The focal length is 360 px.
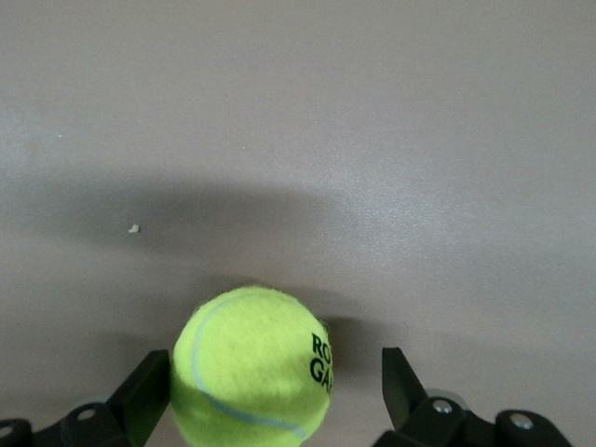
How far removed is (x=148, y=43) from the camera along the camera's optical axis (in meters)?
0.179

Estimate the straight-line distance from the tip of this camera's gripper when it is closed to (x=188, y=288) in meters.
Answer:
0.057

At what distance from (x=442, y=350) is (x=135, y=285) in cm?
16.3

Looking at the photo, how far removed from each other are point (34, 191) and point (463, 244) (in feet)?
0.722

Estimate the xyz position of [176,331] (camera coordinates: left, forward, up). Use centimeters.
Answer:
(6.3, 18.4, -5.5)

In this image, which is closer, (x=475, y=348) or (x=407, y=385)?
(x=407, y=385)

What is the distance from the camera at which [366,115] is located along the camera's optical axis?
18.3 cm

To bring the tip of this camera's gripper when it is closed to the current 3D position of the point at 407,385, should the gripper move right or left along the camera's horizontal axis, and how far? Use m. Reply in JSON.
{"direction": "right", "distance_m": 0.046}

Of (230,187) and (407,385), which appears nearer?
(407,385)

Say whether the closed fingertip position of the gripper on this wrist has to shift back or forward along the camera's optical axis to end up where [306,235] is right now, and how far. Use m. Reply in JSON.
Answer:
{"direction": "forward", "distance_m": 0.021}

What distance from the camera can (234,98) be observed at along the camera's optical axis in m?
0.181

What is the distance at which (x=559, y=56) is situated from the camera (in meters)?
0.185

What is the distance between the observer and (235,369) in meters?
0.129

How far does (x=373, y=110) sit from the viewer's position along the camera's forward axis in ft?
0.602

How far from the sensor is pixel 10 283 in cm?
18.0

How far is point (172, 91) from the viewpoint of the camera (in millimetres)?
180

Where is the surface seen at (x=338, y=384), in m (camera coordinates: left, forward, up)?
(-0.020, 0.187, -0.083)

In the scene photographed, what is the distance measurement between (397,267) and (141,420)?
0.131 metres

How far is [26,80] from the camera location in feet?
0.582

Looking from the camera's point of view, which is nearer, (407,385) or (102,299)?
(407,385)

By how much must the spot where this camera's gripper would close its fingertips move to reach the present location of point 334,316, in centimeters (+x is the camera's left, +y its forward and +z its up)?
(-2.9, 2.3, 1.3)

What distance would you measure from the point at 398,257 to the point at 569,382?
4.53 inches

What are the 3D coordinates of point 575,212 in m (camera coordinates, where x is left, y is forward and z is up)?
(-0.145, 0.188, 0.007)

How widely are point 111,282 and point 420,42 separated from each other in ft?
0.655

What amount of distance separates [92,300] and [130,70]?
11.8 cm
